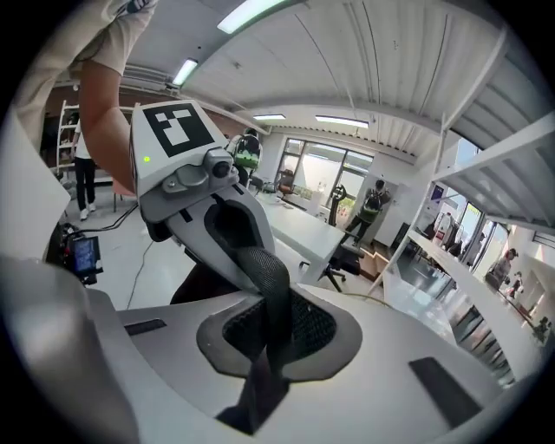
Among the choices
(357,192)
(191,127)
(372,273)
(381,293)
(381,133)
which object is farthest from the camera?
(357,192)

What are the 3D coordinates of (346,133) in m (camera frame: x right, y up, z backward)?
(2.043, 2.831, -3.488)

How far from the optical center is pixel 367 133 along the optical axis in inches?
113.37

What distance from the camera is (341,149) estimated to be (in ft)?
13.396

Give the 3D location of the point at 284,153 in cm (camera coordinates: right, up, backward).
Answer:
(8.9, 294.9, -527.5)

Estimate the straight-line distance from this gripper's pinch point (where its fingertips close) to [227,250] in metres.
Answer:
0.048

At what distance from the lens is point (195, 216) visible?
0.310ft

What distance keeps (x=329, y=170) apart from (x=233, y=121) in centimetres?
405.3

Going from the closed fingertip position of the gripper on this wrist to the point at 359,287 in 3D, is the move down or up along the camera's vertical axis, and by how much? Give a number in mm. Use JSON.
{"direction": "down", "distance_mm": 913}

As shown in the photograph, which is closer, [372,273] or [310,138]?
[372,273]

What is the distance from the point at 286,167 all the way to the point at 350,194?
282.4 centimetres

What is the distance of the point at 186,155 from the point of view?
83mm

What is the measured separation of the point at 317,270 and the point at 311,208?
4.009 metres

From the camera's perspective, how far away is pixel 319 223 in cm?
108.9

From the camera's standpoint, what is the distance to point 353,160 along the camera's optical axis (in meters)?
3.939

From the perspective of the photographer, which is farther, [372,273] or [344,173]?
[344,173]

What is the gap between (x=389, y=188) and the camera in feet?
9.522

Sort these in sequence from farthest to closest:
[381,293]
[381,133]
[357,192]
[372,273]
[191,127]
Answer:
[357,192] → [381,133] → [372,273] → [381,293] → [191,127]

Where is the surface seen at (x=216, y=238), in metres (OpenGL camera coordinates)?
(-0.053, -0.014, -0.098)

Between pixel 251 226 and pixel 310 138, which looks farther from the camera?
pixel 310 138

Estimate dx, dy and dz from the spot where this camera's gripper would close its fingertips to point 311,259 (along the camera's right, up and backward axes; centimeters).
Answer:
(15.1, -14.0, -52.1)

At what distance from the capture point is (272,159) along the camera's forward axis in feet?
17.333

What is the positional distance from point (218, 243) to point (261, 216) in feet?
0.187

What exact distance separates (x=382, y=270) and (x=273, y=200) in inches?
85.95

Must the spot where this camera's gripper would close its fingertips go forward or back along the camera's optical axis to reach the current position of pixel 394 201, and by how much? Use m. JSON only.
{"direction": "forward", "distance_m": 2.755}

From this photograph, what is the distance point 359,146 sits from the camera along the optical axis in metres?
3.532

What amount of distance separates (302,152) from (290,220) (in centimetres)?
491.0
